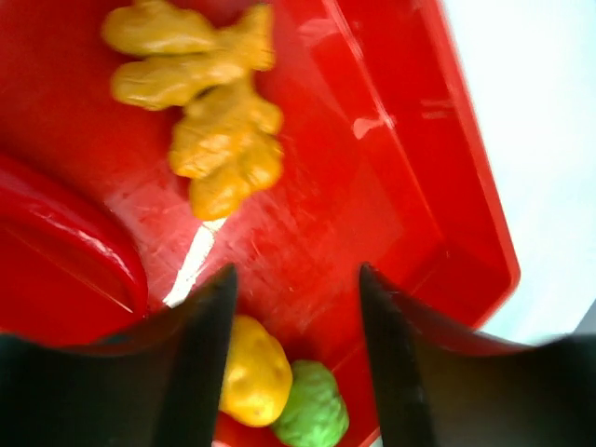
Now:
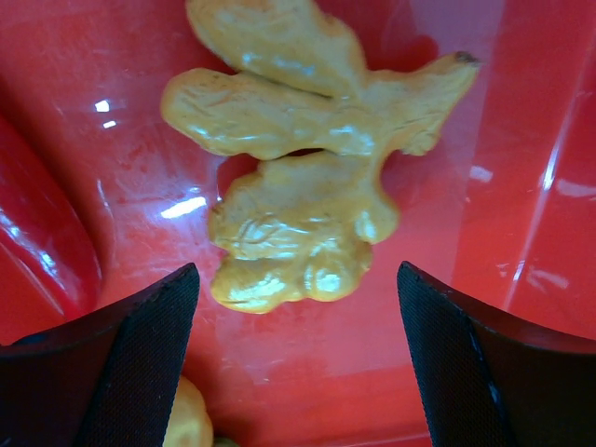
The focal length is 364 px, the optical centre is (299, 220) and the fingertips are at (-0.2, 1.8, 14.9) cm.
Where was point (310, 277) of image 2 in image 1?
[250, 171]
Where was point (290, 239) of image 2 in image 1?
[223, 145]
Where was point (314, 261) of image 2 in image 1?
[245, 156]
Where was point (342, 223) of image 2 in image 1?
[247, 122]
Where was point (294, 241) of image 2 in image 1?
[226, 145]
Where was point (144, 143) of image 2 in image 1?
[119, 147]
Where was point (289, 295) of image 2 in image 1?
[242, 189]
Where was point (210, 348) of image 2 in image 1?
[240, 284]
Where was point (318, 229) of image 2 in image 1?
[236, 131]
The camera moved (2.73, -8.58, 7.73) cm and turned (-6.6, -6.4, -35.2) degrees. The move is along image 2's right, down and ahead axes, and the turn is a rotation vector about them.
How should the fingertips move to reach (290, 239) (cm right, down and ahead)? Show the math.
In image 1: (223, 145)
Lens distortion: small
Without the rotation = (223, 145) rotated by (6.6, 6.4, 35.2) degrees = (331, 84)
Disparity in y = 84 − 239 = -155 px
Pixels from centre = 84 − 220 = -136 px
Depth = (focal length × move down − pixels from centre × move ahead) / disparity = (364 × (-8.58) − (-136) × 7.73) / (-155) = (-3123.12 − (-1051.28)) / (-155) = -2071.84 / (-155) = 13.4 cm
Right of the camera = (x − centre x) × depth / focal length = (290 − 299) × 13.4 / 364 = -0.3 cm
Down from the camera = (y − centre y) × depth / focal length = (239 − 220) × 13.4 / 364 = 0.7 cm
From the fingertips = (right, down, depth) − fingertips = (-0.3, 0.7, 13.4) − (-0.2, 1.8, 14.9) = (-0.1, -1.1, -1.5) cm
Would the fingertips close on that exact spot? no
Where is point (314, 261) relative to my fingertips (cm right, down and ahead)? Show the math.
In image 1: (245, 156)
Lens distortion: small
Without the rotation = (245, 156) rotated by (6.6, 6.4, 35.2) degrees = (343, 107)
Disparity in y = 107 − 261 = -154 px
Pixels from centre = 107 − 220 = -113 px
Depth = (focal length × move down − pixels from centre × move ahead) / disparity = (364 × (-8.58) − (-113) × 7.73) / (-154) = (-3123.12 − (-873.49)) / (-154) = -2249.63 / (-154) = 14.6 cm
Right of the camera = (x − centre x) × depth / focal length = (314 − 299) × 14.6 / 364 = 0.6 cm
Down from the camera = (y − centre y) × depth / focal length = (261 − 220) × 14.6 / 364 = 1.6 cm
From the fingertips = (right, down, depth) − fingertips = (0.6, 1.6, 14.6) − (-0.2, 1.8, 14.9) = (0.8, -0.2, -0.3) cm
Would the fingertips close on that exact spot? yes
